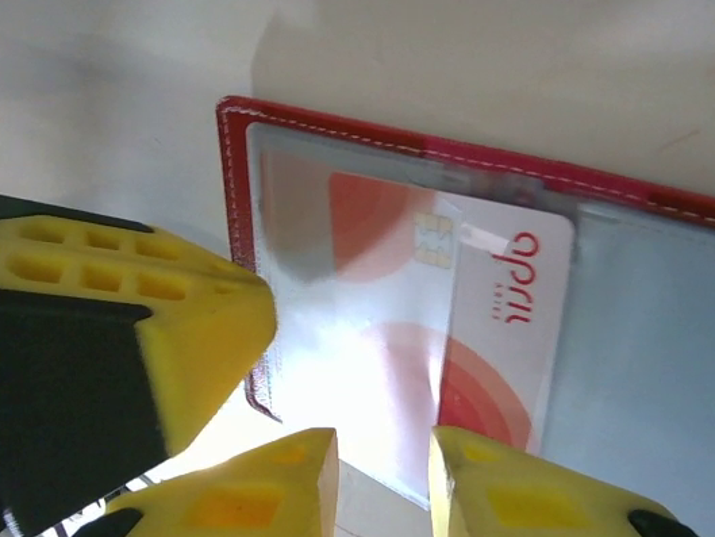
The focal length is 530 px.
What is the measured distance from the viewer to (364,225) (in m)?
0.121

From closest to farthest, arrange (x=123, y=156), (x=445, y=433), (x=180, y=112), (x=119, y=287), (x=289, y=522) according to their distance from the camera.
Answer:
1. (x=289, y=522)
2. (x=445, y=433)
3. (x=119, y=287)
4. (x=180, y=112)
5. (x=123, y=156)

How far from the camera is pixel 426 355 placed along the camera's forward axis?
0.125m

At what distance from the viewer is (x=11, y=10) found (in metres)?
0.185

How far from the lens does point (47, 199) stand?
0.227 meters

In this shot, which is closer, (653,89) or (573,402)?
(653,89)

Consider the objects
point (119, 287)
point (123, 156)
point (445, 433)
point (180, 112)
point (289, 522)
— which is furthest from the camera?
point (123, 156)

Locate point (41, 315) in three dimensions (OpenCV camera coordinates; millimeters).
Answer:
(-55, 8, 94)

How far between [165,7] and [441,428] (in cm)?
12.6

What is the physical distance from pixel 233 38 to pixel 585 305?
4.01 inches

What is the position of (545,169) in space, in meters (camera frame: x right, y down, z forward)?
(0.034, -0.018, 0.095)

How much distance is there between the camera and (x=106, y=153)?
7.31 inches

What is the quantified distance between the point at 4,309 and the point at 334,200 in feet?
0.219

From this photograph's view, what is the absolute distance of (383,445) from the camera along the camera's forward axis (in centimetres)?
15.2

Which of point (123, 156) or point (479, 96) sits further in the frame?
point (123, 156)

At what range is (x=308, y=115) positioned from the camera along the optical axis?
121 mm

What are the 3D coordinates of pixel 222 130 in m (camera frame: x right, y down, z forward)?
(-0.035, -0.036, 0.139)

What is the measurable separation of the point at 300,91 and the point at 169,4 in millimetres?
47

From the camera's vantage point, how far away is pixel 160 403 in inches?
4.33

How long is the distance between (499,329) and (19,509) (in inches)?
4.08

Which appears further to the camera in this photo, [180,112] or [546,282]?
[180,112]

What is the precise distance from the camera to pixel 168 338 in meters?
0.105

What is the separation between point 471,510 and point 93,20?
0.169 m
